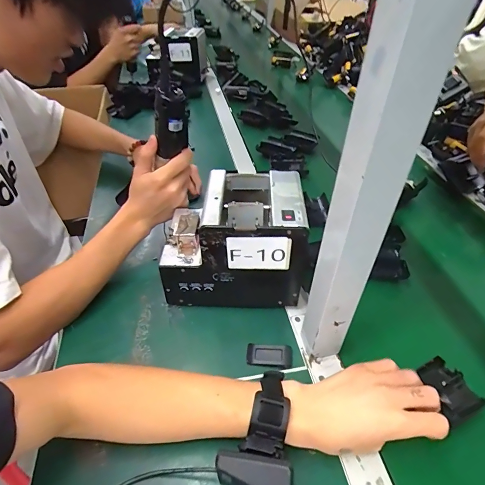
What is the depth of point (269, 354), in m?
0.421
